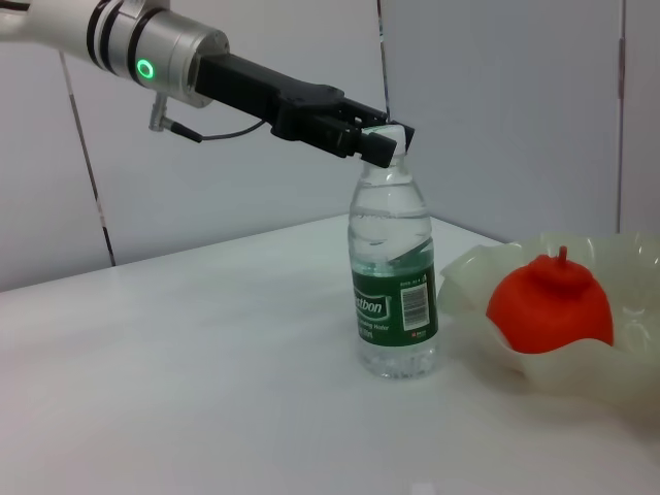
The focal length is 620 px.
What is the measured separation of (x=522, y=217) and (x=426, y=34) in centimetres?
24.8

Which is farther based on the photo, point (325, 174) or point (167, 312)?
point (325, 174)

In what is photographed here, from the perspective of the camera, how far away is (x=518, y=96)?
0.620m

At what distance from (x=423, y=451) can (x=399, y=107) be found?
55.9cm

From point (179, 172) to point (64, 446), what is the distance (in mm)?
438

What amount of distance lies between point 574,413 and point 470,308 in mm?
106

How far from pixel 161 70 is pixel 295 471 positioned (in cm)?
27.0

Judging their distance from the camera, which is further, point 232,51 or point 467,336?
point 232,51

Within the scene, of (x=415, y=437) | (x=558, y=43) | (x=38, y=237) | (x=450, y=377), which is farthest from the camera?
(x=38, y=237)

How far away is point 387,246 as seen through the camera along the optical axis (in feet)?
1.365

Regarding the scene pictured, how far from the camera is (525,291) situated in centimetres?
43.3

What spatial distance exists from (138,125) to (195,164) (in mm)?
81

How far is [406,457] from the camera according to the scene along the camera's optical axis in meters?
0.364

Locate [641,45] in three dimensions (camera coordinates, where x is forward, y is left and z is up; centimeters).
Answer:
(48.1, -23.3, 15.5)

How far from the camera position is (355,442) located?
15.04 inches

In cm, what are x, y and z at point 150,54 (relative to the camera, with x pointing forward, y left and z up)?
(41.6, 12.4, 12.9)

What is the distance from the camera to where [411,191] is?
422 mm

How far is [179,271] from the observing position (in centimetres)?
73.1

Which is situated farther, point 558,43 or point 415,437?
point 558,43

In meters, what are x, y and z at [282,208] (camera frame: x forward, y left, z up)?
(0.851, 0.075, 0.055)

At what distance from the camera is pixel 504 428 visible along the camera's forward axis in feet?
1.250

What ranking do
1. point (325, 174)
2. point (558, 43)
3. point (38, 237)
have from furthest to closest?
point (325, 174) → point (38, 237) → point (558, 43)

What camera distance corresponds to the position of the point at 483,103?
2.206 feet
